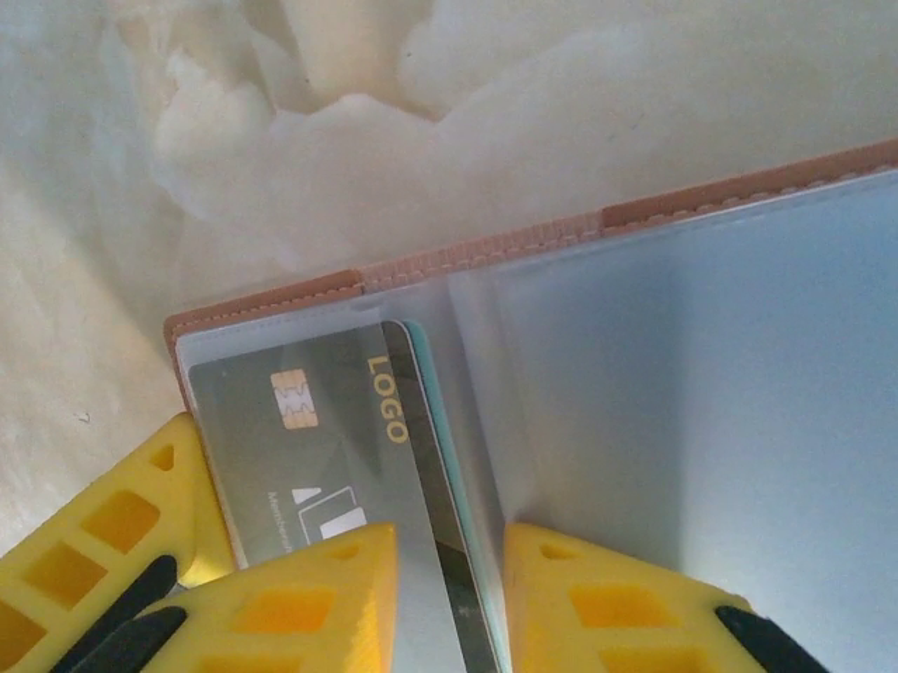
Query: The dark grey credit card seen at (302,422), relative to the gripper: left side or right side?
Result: left
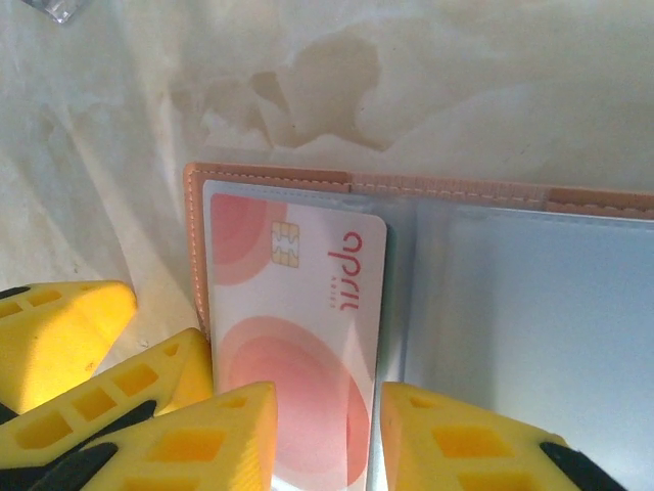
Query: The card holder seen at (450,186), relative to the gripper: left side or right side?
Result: right
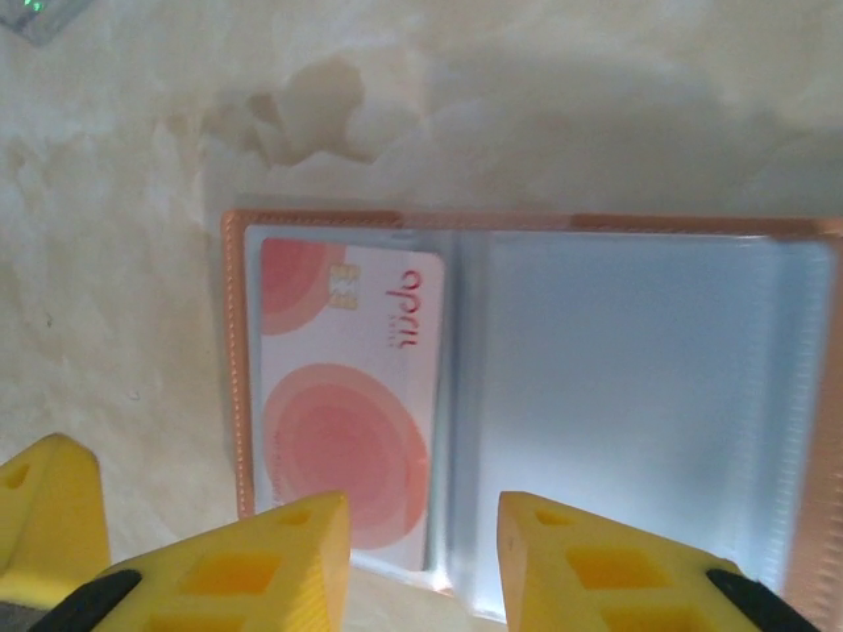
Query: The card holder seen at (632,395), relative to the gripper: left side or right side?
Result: right
